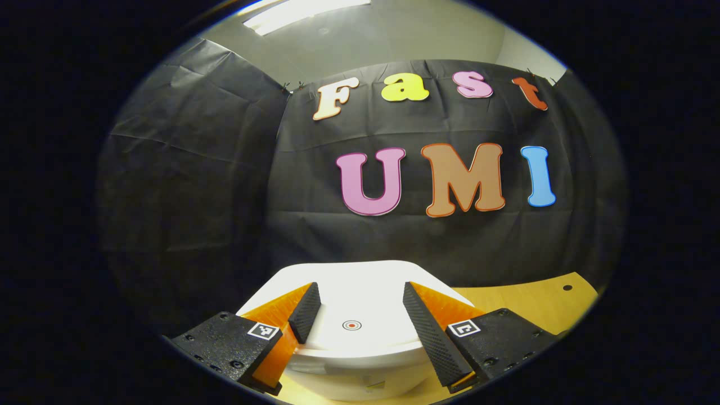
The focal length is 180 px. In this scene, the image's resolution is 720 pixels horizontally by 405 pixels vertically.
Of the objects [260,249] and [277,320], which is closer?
[277,320]

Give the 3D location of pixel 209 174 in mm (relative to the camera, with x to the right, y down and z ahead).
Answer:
(-555, -123, 473)

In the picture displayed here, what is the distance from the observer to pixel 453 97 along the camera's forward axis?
1.812 ft

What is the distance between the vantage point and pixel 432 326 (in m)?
0.070

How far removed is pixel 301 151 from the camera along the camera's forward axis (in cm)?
84.2

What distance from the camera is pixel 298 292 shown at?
0.406ft

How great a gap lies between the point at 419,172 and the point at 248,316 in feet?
2.127

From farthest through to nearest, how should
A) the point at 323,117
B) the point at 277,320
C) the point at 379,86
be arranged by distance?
1. the point at 323,117
2. the point at 379,86
3. the point at 277,320

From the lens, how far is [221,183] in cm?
53.2

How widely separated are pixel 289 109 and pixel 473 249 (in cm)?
124.3

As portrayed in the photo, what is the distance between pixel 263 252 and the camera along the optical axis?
2.506 ft

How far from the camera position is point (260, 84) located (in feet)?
2.049

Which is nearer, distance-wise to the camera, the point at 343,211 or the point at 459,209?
the point at 459,209

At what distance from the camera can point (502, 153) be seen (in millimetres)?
482

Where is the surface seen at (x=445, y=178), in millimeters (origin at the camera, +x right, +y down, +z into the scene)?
(303, -105, 577)

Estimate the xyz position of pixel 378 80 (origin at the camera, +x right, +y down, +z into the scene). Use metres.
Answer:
(0.094, -0.705, 0.689)

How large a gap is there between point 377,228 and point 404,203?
6.23 inches

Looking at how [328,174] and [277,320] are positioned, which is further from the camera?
[328,174]

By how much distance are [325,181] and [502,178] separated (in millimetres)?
741

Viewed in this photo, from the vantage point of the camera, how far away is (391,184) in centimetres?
66.1

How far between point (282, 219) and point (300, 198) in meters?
0.153

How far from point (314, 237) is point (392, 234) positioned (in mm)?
373

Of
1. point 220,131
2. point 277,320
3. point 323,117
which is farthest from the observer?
point 323,117
